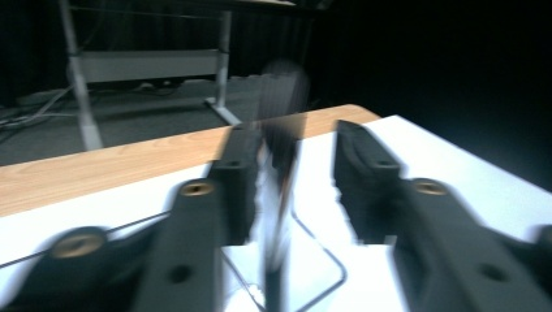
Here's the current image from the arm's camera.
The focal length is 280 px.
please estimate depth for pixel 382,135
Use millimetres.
roughly 468 millimetres
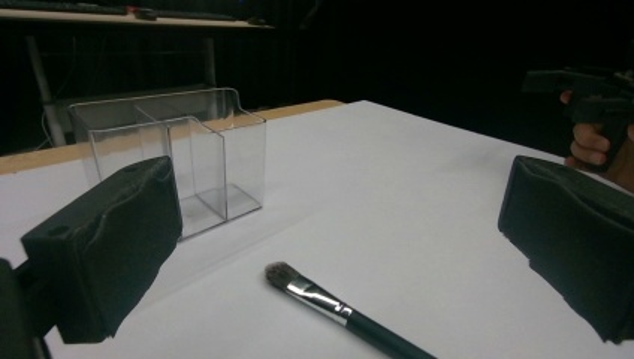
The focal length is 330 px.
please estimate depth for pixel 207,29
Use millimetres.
roughly 1164 millimetres
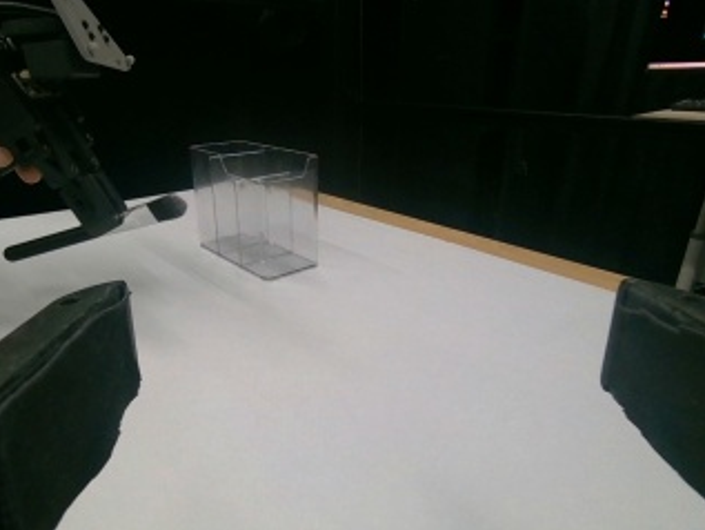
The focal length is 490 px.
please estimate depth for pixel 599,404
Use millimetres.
roughly 272 millimetres
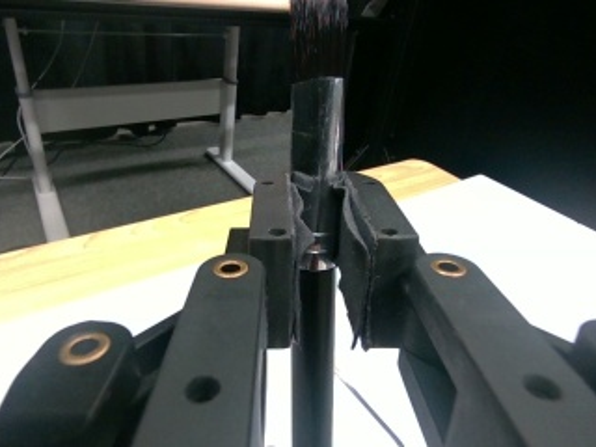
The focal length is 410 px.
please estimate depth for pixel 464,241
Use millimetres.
roughly 404 millimetres
